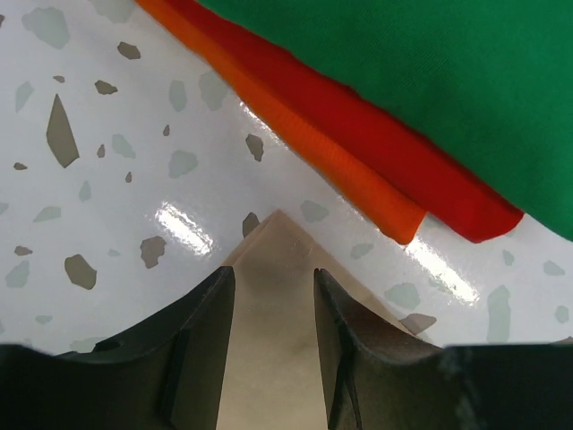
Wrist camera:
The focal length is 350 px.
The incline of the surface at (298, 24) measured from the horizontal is 54°.
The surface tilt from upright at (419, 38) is 63°.
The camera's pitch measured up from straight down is 8°.
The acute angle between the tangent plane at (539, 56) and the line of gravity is 80°.
